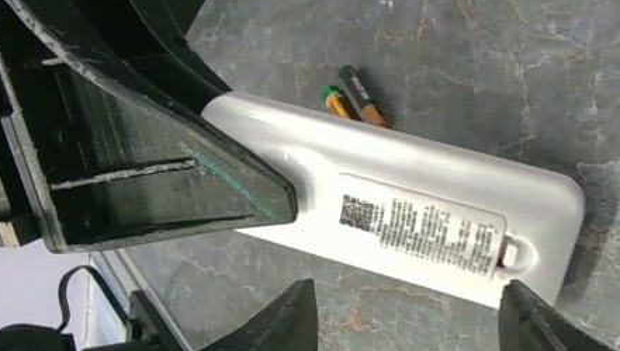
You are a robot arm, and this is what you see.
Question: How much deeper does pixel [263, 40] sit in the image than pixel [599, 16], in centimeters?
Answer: About 20.6 centimetres further away.

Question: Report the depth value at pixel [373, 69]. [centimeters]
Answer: It's about 29.0 centimetres away.

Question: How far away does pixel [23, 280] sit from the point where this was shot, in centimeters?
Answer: I'd say 78.9 centimetres.

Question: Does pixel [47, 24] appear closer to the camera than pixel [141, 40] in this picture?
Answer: Yes

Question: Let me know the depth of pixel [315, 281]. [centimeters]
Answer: 33.5 centimetres from the camera.

